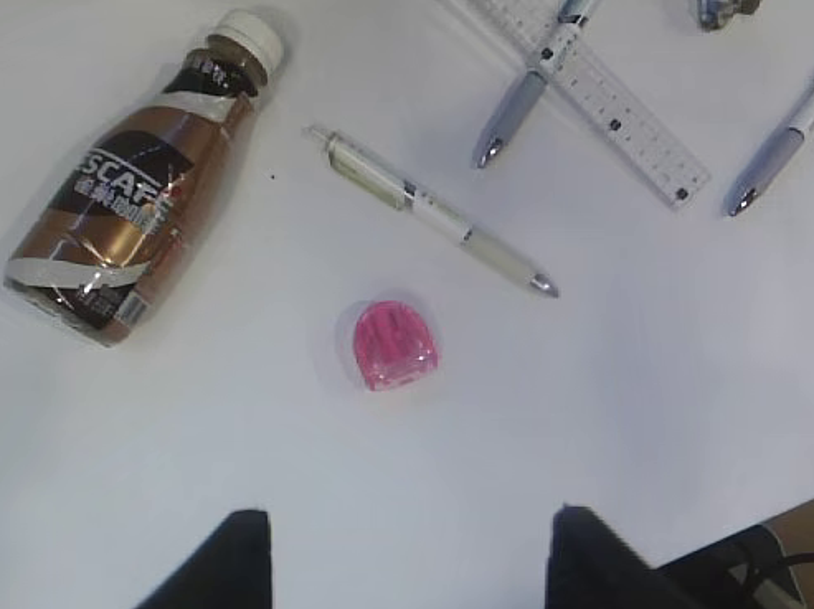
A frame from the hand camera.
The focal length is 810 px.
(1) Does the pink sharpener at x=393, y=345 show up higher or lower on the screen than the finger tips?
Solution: Higher
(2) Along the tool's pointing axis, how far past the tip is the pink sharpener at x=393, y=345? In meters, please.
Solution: Approximately 0.261 m
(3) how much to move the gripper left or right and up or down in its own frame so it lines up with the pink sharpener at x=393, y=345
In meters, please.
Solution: Left 0.004 m and down 0.063 m
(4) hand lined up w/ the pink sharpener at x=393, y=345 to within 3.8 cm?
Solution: No
